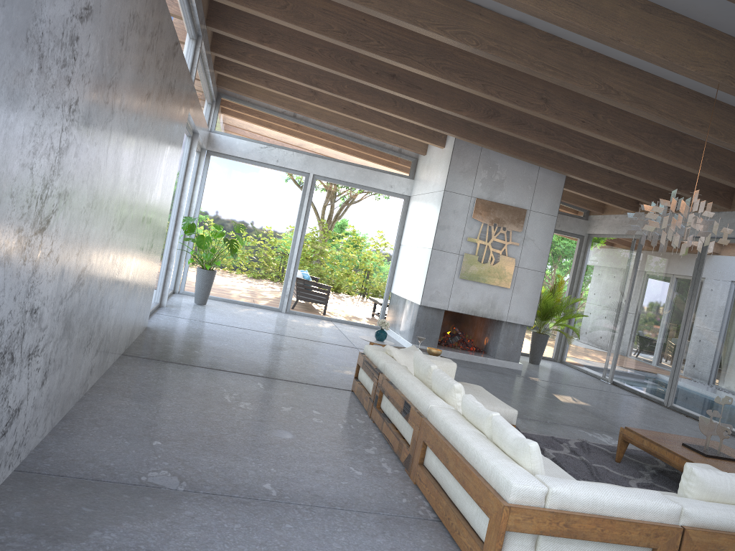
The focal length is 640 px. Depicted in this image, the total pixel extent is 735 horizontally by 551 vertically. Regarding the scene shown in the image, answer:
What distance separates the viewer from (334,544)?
3153 millimetres

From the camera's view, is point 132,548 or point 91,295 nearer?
point 132,548

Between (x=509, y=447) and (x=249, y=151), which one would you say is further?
(x=249, y=151)

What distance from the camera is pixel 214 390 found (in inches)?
218

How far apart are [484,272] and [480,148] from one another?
6.64 feet

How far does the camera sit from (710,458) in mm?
5244

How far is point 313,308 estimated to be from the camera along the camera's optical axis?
40.2 ft

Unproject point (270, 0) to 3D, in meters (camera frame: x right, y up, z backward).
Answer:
(-1.03, 2.92, -6.75)

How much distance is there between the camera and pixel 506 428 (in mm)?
3561

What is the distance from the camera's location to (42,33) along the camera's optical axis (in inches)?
96.1

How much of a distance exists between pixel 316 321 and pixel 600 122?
6243 mm

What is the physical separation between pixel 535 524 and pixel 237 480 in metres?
1.69

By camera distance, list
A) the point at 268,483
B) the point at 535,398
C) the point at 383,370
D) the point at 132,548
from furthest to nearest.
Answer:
1. the point at 535,398
2. the point at 383,370
3. the point at 268,483
4. the point at 132,548

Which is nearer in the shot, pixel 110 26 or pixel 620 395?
pixel 110 26

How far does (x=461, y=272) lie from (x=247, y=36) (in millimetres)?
4933

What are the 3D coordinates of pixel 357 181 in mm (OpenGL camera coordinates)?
(-199, 1803, -12162)

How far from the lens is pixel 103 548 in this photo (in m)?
2.68

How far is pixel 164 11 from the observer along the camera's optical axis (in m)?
4.83

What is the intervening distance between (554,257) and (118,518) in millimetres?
11442

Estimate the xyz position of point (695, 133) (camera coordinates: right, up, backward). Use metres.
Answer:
(3.39, 1.47, -6.58)

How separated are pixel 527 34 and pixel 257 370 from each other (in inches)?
169

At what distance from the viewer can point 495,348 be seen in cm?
1094

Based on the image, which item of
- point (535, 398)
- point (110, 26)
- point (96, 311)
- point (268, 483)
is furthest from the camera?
point (535, 398)
